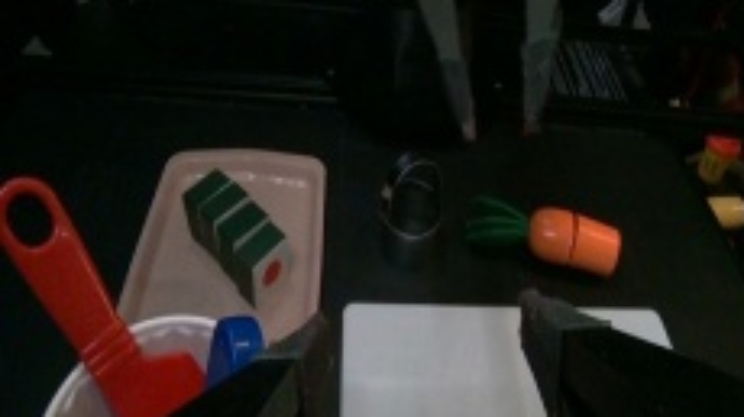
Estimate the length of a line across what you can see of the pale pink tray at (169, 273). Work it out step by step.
Actual span: about 14.8 cm
Edges: (143, 228), (323, 253)
Apparent span = sqrt((323 - 143)^2 + (253 - 228)^2) = 182 px
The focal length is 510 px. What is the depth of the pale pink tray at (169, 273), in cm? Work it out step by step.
Depth = focal length * actual span / apparent span = 510 * 14.8 / 182 = 41.5 cm
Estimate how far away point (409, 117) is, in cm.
52.6
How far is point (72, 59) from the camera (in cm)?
53.5
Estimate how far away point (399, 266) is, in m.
0.435
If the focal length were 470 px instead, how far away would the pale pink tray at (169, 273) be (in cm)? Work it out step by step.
Depth = focal length * actual span / apparent span = 470 * 14.8 / 182 = 38.2 cm
